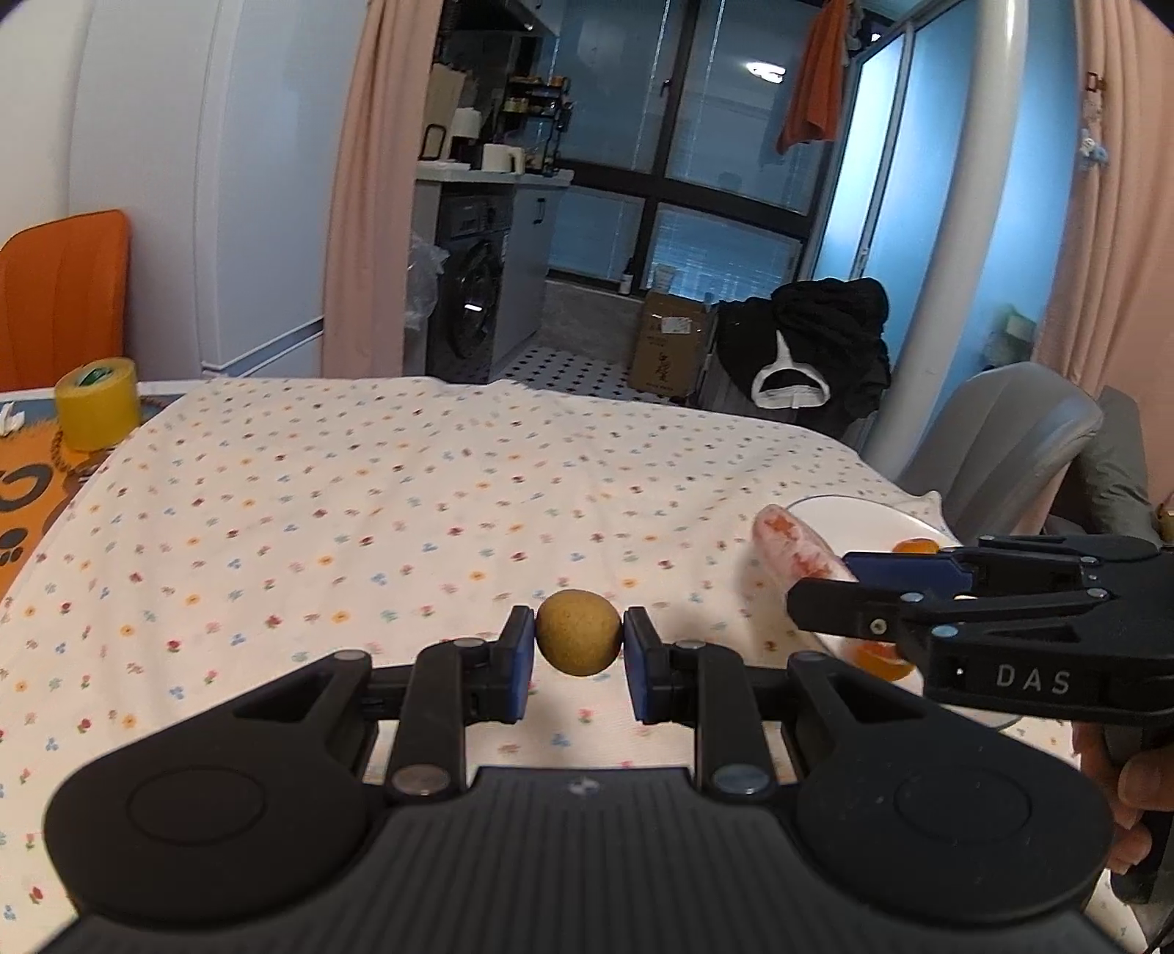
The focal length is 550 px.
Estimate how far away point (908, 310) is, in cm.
124.5
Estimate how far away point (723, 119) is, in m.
2.15
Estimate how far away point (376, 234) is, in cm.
104.5
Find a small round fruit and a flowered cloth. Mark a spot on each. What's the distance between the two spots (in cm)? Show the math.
Small round fruit: pixel (576, 641), depth ~ 14.4 cm
Flowered cloth: pixel (367, 515), depth ~ 31.1 cm
Offset across the image ~ 13.0 cm
Depth offset = 31.1 - 14.4 = 16.7 cm
Distance = sqrt(offset across the image**2 + depth offset**2) = sqrt(13.0**2 + 16.7**2) = 21.2 cm
